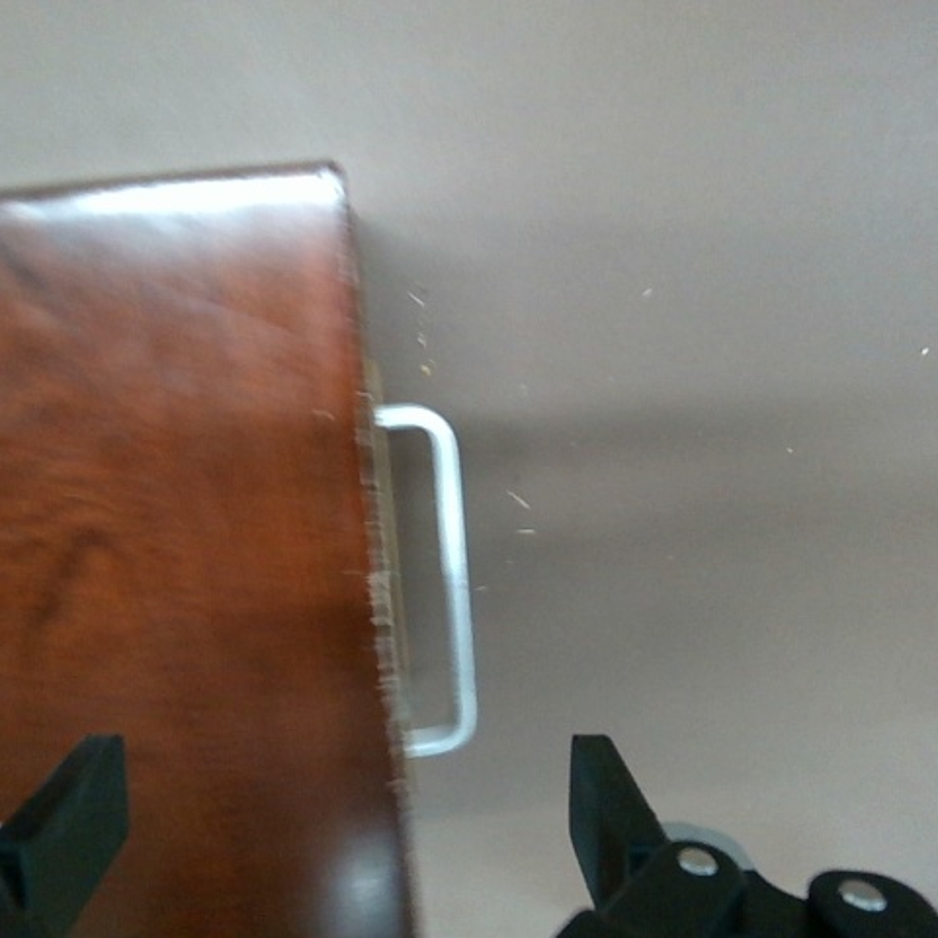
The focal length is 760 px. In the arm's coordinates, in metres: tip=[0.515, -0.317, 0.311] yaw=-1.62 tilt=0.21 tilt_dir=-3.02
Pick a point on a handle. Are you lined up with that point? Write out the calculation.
Handle: at (432, 741)
Spot straight below the gripper: (356, 559)
Offset right in the image ≈ 0.043 m
Offset up in the image ≈ -0.225 m
Image right, in the arm's axes = (cos(yaw), sin(yaw)) = (cos(-1.62), sin(-1.62)) = (-0.049, -0.999)
Image up, in the arm's axes = (-sin(yaw), cos(yaw)) = (0.999, -0.049)
Move = offset right · image right + offset up · image up = 0.043 · (-0.049, -0.999) + (-0.225) · (0.999, -0.049) = (-0.227, -0.032) m
Goal = tip + move = (0.515, -0.317) + (-0.227, -0.032) = (0.288, -0.349) m
Distance to move = √((-0.227)² + (-0.032)²) = 0.229 m
Lined up (within 0.02 m)? 0.229 ≥ 0.02, so no
